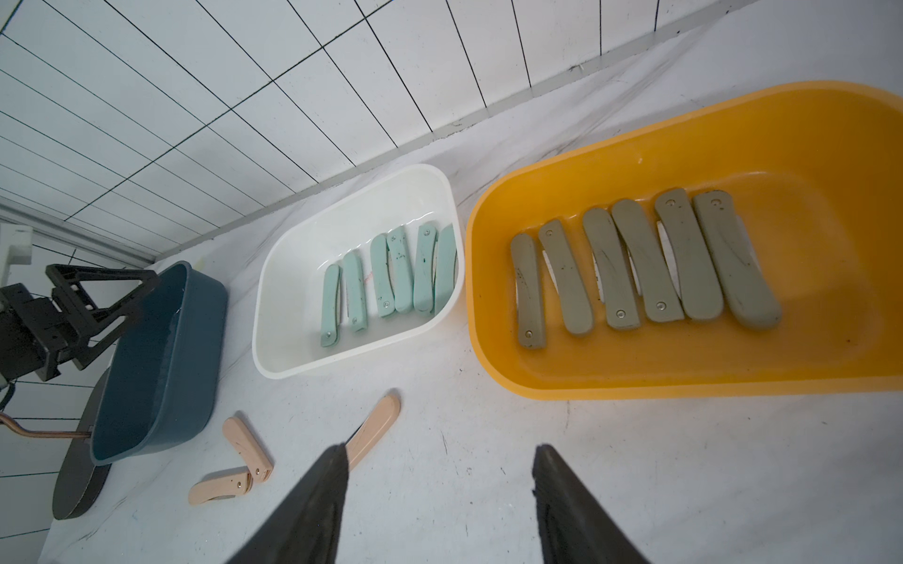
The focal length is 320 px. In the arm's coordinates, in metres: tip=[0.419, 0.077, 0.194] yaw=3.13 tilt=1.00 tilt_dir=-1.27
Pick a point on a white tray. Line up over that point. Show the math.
White tray: at (409, 198)
Spot straight below the gripper: (542, 456)
Gap right in the picture ~ -0.103 m
Gap up in the picture ~ 0.233 m
Picture right, in the arm's axes = (cos(yaw), sin(yaw)) = (cos(3.13), sin(3.13)) = (-1.000, 0.012)
Picture up, in the arm's axes = (-sin(yaw), cos(yaw)) = (-0.012, -1.000)
Move = gap right * picture right + gap up * picture up = -0.103 * (-1.000, 0.012) + 0.233 * (-0.012, -1.000) = (0.100, -0.234) m
New position = tip + move = (0.419, 0.077) + (0.100, -0.234) = (0.519, -0.157) m
Distance to move = sqrt(0.100**2 + (-0.234)**2) = 0.254 m
Lined up before the move (within 0.02 m)? 0.254 >= 0.02, so no
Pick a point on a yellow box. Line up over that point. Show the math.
Yellow box: at (801, 147)
Spot straight below the gripper: (542, 456)
Gap right in the picture ~ 0.193 m
Gap up in the picture ~ 0.168 m
Picture right, in the arm's axes = (cos(yaw), sin(yaw)) = (cos(3.13), sin(3.13)) = (-1.000, 0.012)
Picture up, in the arm's axes = (-sin(yaw), cos(yaw)) = (-0.012, -1.000)
Move = gap right * picture right + gap up * picture up = 0.193 * (-1.000, 0.012) + 0.168 * (-0.012, -1.000) = (-0.195, -0.166) m
New position = tip + move = (0.419, 0.077) + (-0.195, -0.166) = (0.224, -0.089) m
Distance to move = sqrt((-0.195)**2 + (-0.166)**2) = 0.256 m
Lined up before the move (within 0.02 m)? 0.256 >= 0.02, so no
